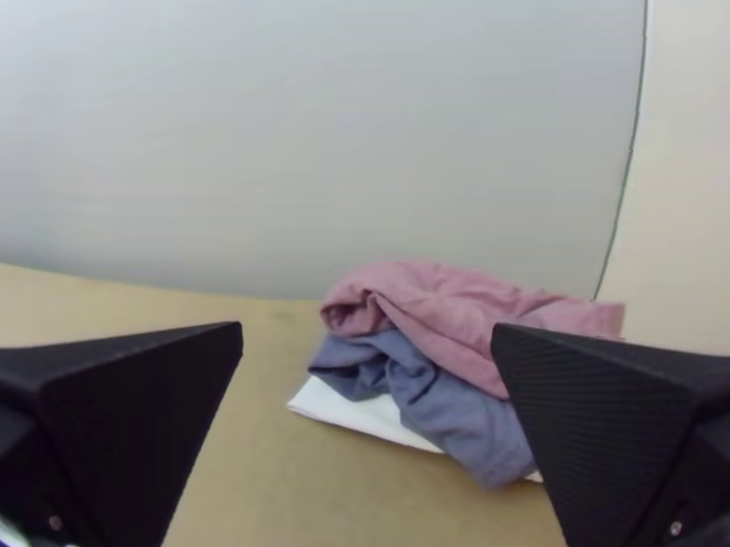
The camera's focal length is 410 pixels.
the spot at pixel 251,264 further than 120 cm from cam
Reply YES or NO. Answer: NO
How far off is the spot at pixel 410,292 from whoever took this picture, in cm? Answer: Roughly 32.1 cm.
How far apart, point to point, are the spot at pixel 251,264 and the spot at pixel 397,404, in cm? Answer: ~36.0 cm
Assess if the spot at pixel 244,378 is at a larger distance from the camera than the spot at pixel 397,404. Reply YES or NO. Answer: YES
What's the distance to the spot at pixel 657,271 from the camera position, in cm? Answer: 73.1 cm from the camera.
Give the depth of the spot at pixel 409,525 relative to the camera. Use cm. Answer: Somewhere near 26.2 cm.
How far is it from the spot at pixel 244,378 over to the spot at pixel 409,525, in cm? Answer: 22.2 cm
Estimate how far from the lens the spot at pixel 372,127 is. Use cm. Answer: 53.3 cm or so.
